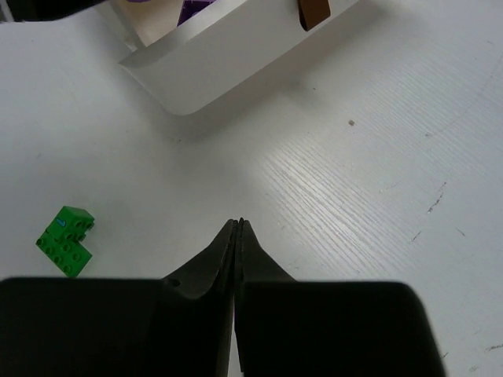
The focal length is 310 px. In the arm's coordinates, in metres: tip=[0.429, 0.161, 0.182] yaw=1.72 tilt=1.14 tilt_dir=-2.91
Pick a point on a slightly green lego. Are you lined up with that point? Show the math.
Slightly green lego: at (58, 243)
Spot straight below the gripper: (273, 249)
Gap right in the image ≈ -0.228 m
Gap up in the image ≈ 0.005 m
Image right, in the arm's axes = (cos(yaw), sin(yaw)) = (cos(1.72), sin(1.72)) = (-0.149, 0.989)
Image up, in the arm's axes = (-sin(yaw), cos(yaw)) = (-0.989, -0.149)
Move = gap right * image right + gap up * image up = -0.228 * (-0.149, 0.989) + 0.005 * (-0.989, -0.149) = (0.029, -0.226) m
New position = tip + move = (0.429, 0.161) + (0.029, -0.226) = (0.458, -0.065) m
Length of the move = sqrt(0.029^2 + (-0.226)^2) = 0.228 m
Lined up (within 0.02 m)? 0.228 >= 0.02, so no
